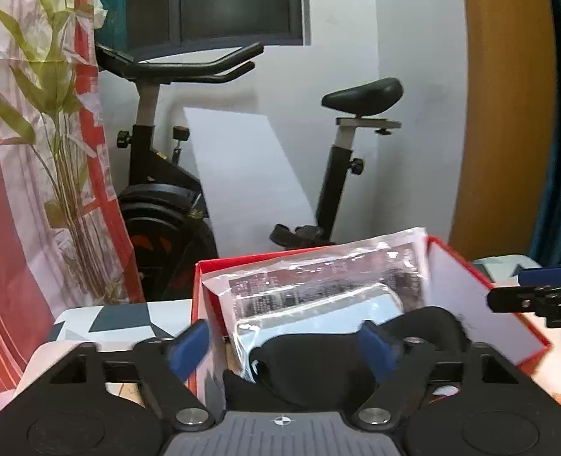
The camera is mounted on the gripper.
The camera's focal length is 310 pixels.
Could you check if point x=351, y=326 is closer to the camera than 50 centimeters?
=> Yes.
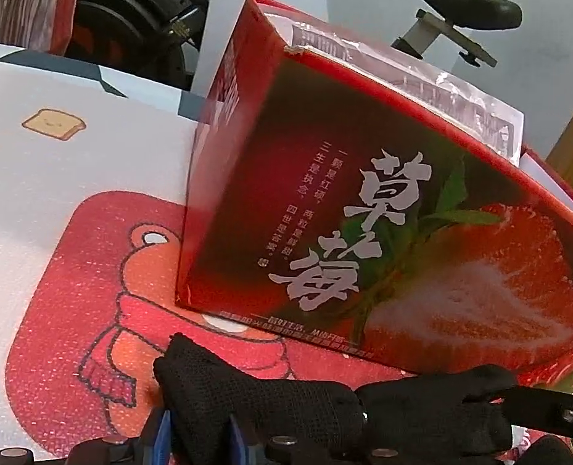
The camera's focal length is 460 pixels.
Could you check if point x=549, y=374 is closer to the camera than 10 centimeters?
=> No.
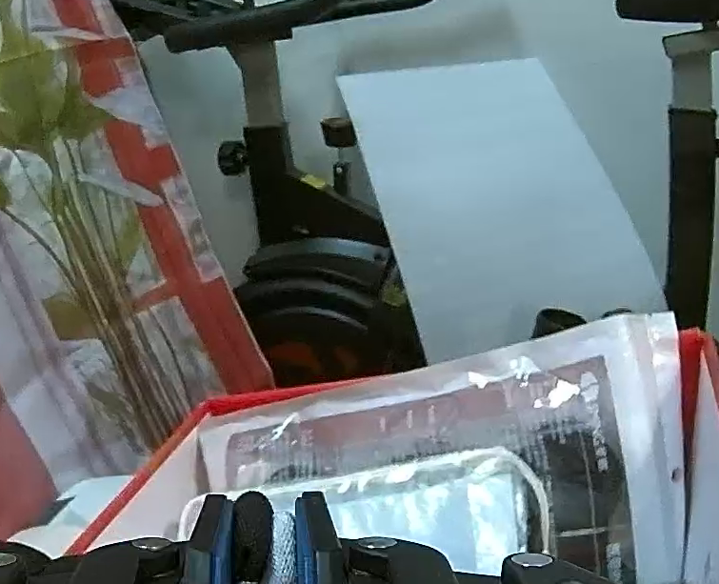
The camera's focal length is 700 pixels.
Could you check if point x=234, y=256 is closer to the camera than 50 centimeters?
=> No.
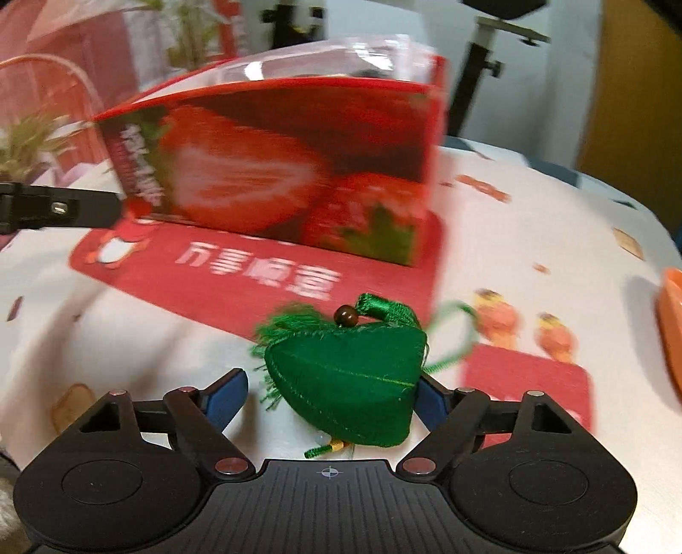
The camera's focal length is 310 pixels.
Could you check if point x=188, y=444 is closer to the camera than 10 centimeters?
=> Yes.
